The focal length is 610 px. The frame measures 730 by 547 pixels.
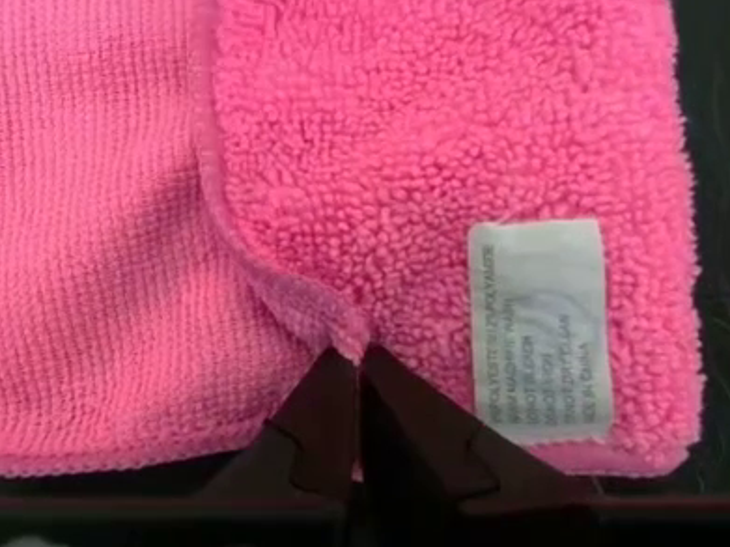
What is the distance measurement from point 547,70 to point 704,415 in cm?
7.0

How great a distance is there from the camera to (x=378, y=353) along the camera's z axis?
0.101 m

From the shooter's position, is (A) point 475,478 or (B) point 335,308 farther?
(B) point 335,308

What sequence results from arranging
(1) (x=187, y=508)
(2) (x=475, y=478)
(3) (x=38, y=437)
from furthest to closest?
(3) (x=38, y=437) > (2) (x=475, y=478) > (1) (x=187, y=508)

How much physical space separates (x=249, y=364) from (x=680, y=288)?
7.6 cm

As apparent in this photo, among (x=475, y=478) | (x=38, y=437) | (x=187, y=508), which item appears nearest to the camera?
(x=187, y=508)

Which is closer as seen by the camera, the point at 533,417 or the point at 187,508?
the point at 187,508

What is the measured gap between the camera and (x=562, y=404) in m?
0.110

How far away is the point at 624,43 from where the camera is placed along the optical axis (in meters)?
0.117

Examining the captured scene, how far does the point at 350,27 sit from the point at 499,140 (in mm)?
36

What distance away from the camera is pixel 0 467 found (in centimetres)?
10.2

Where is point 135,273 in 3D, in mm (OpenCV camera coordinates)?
(-43, 0, 110)

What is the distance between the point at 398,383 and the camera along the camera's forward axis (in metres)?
0.089

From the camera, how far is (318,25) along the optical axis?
116 mm

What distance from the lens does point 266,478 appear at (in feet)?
0.198

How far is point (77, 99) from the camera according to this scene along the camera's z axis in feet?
0.371

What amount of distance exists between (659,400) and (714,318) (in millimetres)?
23

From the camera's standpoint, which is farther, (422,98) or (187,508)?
(422,98)

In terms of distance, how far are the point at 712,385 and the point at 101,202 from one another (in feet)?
0.389

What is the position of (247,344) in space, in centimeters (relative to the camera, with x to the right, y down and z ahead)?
(-2.2, 1.3, 10.8)

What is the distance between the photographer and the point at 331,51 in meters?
0.115

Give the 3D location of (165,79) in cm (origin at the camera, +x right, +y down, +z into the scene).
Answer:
(-3.9, -3.8, 11.4)

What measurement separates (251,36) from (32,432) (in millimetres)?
84
